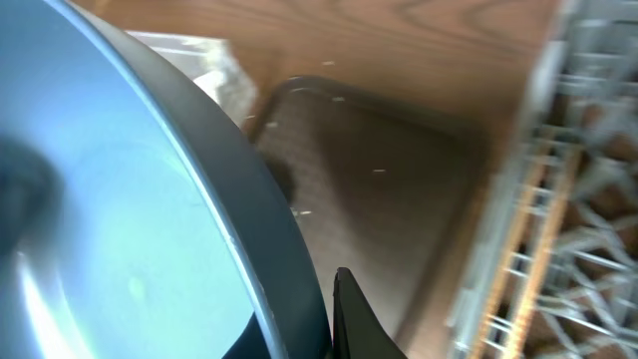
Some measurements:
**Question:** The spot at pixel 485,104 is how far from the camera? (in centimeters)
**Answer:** 36.5 cm

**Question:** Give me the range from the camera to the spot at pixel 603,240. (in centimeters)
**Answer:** 27.8 cm

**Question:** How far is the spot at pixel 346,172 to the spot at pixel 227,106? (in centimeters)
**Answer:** 18.8 cm

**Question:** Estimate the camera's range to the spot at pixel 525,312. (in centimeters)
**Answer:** 27.5 cm

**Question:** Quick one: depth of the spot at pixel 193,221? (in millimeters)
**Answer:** 117 mm

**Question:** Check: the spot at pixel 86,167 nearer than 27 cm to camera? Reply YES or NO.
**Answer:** YES

